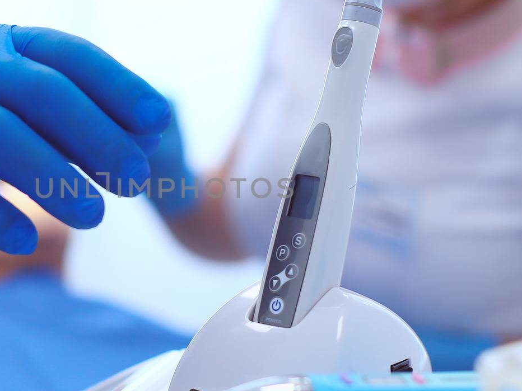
How far is the endodontic motor handpiece at (312, 240) located from the white charging base at (294, 347)? A rough figure will do. Tell me briefly.
Looks like 5 cm.
What depth would a depth sensor at the camera report for the white charging base at (294, 347)? A rough figure will do. Tell me briefly.
43 cm from the camera.
What distance is the endodontic motor handpiece at (312, 240) from the camera at? A rough figure will do. Answer in a sentence.
The endodontic motor handpiece at (312, 240) sits about 45 cm away.
